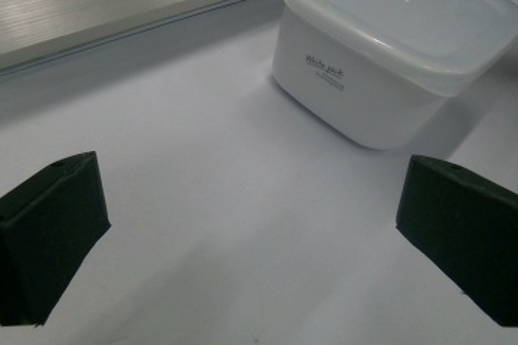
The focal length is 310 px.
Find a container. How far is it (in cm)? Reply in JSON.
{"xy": [377, 58], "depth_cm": 14.7}
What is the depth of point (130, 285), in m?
0.13
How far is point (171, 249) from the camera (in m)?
0.14
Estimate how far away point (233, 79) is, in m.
0.22
